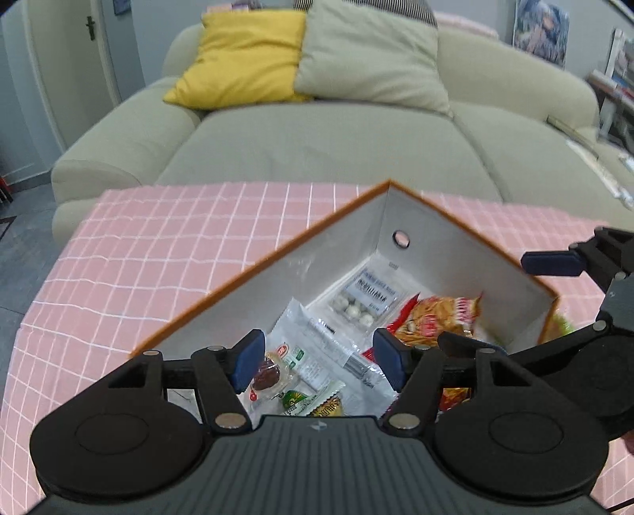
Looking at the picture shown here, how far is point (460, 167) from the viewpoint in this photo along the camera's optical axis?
0.550 m

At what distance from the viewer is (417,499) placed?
37mm

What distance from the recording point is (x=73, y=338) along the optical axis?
284 mm

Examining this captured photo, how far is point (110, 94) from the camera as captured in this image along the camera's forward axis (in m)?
1.792

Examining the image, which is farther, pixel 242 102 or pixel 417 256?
pixel 242 102

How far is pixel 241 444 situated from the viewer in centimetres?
5.2

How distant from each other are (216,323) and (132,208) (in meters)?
0.369

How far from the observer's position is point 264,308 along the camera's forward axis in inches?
10.46

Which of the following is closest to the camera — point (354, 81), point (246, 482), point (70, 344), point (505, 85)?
point (246, 482)

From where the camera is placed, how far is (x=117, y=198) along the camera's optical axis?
472mm

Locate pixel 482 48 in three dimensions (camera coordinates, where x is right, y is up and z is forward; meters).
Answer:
(0.625, 0.828, 0.771)

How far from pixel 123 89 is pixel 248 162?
246.7 centimetres

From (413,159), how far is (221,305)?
1.600ft

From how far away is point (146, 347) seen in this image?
7.01 inches

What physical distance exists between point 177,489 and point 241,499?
1.2 centimetres

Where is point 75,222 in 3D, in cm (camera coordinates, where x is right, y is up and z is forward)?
(-53.4, 9.6, 48.3)

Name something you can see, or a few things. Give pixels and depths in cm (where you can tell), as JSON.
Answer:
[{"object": "sofa", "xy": [317, 146], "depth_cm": 56.0}, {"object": "yellow cushion", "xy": [237, 59], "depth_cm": 66.5}, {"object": "orange-rimmed box", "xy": [256, 269], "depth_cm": 22.3}, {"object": "green-printed sachet", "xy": [297, 398]}, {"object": "dark red fruit", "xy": [269, 374], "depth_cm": 25.9}]

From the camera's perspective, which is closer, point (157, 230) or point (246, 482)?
point (246, 482)
